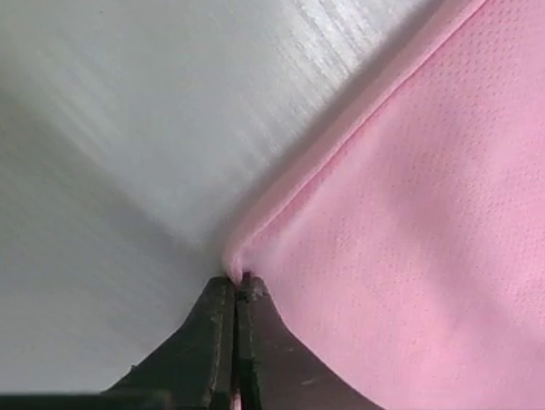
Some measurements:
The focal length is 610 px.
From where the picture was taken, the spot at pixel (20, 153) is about 12.5 centimeters away.
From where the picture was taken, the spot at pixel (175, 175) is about 13.2 centimeters away.
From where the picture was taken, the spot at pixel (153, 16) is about 11.5 centimeters away.
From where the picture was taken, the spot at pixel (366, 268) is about 15.0 centimeters away.
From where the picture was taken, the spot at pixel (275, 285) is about 14.9 centimeters away.
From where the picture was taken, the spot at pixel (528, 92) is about 13.2 centimeters away.
